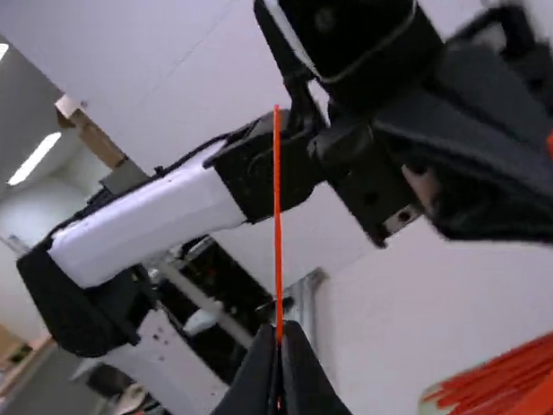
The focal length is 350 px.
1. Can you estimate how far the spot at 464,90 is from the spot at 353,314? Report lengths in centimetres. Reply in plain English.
The estimated distance from the spot at 464,90 to the spot at 353,314 is 67.2 cm.
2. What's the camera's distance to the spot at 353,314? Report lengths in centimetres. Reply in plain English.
The z-distance from the camera to the spot at 353,314 is 72.6 cm.
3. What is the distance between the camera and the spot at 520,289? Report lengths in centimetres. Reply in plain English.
The distance between the lens and the spot at 520,289 is 51.1 cm.
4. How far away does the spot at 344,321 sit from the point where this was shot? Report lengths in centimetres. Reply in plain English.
The spot at 344,321 appears at a camera distance of 72.7 cm.
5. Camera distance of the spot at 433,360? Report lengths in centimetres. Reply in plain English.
The spot at 433,360 is at a depth of 52.3 cm.
